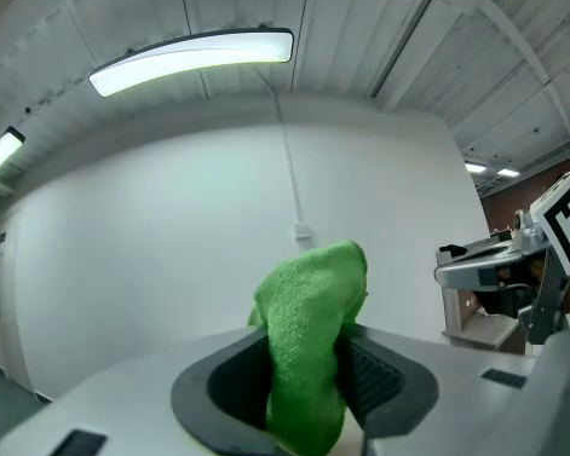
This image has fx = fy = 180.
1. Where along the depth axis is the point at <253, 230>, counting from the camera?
40.5 inches
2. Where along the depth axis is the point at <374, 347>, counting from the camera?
2.7 inches
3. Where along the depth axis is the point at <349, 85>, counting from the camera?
50.7 inches
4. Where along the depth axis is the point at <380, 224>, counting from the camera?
43.0 inches
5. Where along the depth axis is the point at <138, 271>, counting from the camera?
36.1 inches
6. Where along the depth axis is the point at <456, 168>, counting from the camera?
51.3 inches
